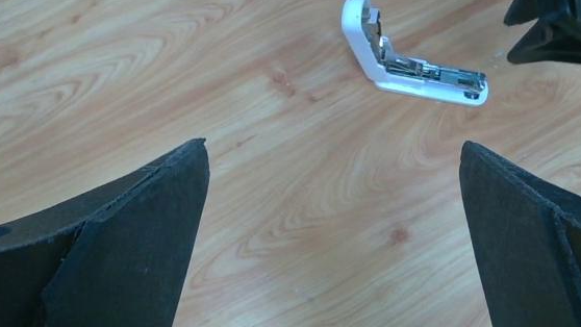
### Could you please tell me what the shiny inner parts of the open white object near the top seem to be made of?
They seem to be made of metal.

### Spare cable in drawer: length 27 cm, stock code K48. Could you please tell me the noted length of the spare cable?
The spare cable's noted length is 27 cm.

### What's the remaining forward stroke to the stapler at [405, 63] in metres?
0.187 m

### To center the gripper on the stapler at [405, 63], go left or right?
Right

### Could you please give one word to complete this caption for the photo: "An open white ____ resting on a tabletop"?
Stapler

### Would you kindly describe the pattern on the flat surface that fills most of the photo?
It has a wood-grain pattern with curving streaks and a few darker knots.

